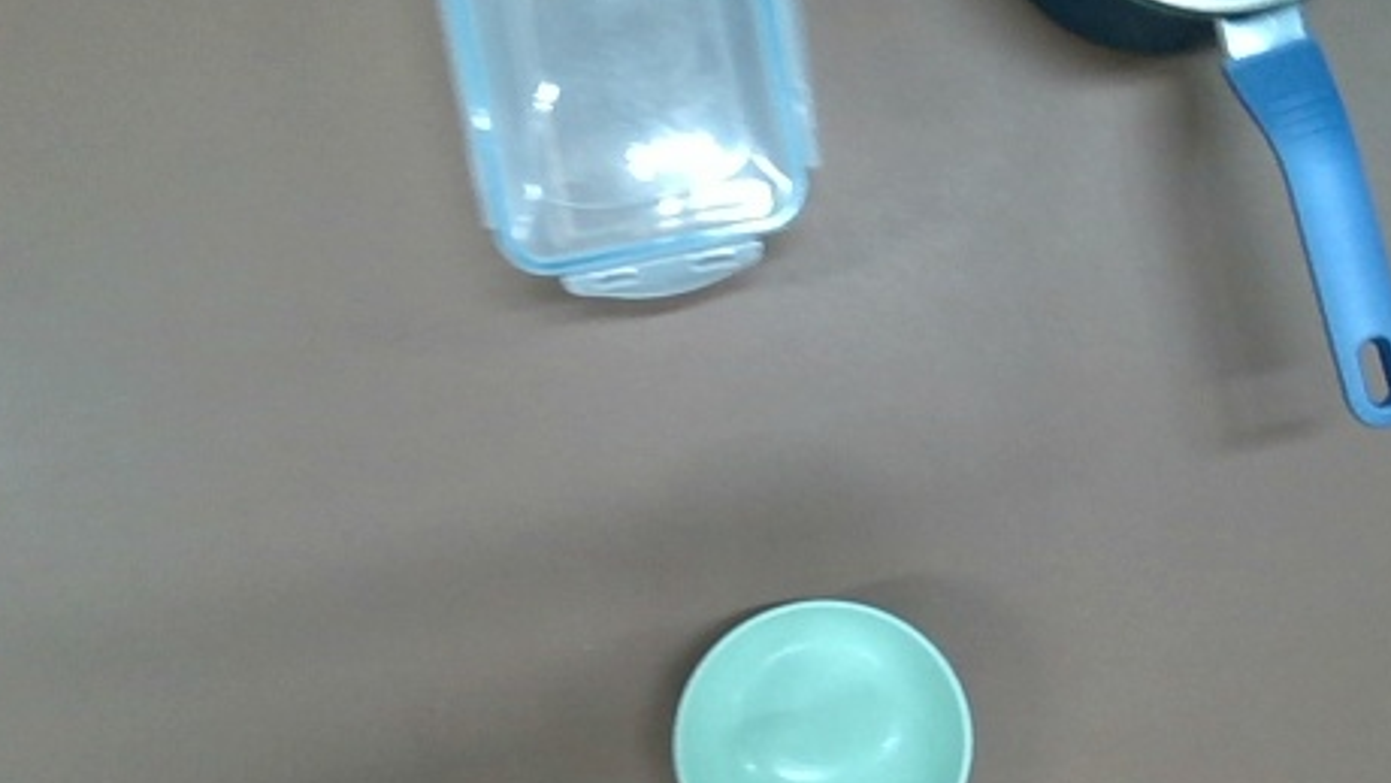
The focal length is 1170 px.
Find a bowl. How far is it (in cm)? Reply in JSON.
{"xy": [824, 736], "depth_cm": 58.8}
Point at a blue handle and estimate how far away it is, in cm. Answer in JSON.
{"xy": [1286, 86], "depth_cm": 47.0}
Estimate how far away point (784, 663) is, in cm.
58.2
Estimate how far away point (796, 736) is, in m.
0.59
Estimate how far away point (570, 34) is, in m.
0.51
